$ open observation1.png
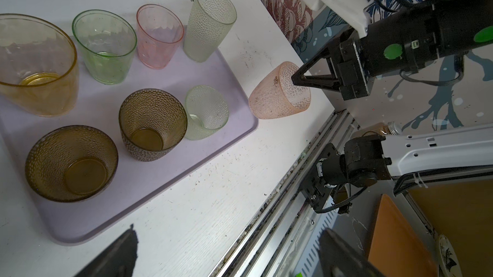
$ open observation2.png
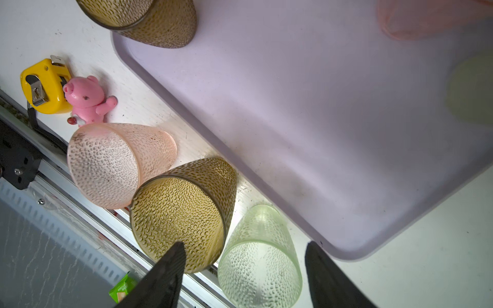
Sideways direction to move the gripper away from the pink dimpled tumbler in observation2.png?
Left
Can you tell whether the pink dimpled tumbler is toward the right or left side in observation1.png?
Left
